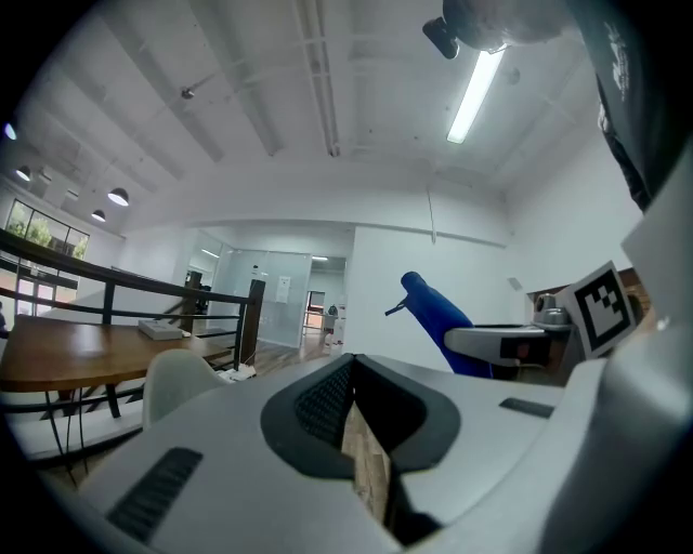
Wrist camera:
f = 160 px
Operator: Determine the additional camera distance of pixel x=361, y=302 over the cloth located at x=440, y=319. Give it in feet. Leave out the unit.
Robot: 5.6
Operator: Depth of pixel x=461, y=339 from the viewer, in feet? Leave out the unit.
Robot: 0.4
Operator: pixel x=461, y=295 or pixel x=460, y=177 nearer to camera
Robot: pixel x=461, y=295
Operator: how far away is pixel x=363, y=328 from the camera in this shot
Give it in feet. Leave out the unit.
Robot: 5.9
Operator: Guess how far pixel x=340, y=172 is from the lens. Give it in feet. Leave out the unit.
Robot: 7.2
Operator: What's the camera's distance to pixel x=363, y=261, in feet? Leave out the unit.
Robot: 6.4
